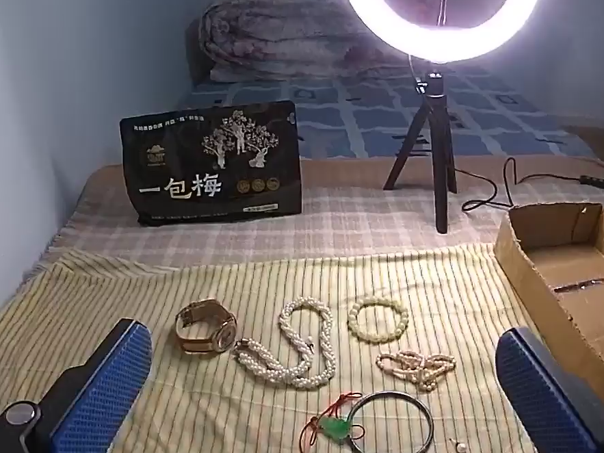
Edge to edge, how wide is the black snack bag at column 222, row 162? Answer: ~14.8 cm
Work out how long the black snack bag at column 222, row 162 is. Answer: ~23.5 cm
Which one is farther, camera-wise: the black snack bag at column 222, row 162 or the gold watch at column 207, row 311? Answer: the black snack bag
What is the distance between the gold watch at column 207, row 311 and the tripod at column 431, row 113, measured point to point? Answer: ~35.9 cm
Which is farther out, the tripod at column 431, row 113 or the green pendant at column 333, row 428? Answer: the tripod
